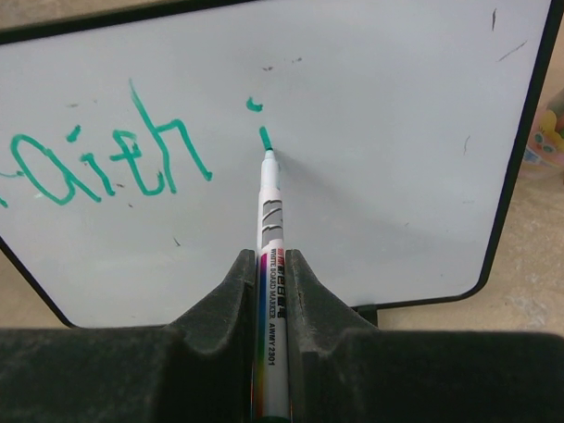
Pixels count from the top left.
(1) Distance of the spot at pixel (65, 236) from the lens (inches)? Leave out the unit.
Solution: 9.1
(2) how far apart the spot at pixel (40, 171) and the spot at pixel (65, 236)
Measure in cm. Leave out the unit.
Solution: 4.5
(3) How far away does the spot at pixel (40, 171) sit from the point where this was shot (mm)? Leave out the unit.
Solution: 204
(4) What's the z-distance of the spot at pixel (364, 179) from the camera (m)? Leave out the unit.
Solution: 0.211
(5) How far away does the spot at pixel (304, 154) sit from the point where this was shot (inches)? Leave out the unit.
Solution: 7.9
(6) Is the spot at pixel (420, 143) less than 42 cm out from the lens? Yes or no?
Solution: Yes
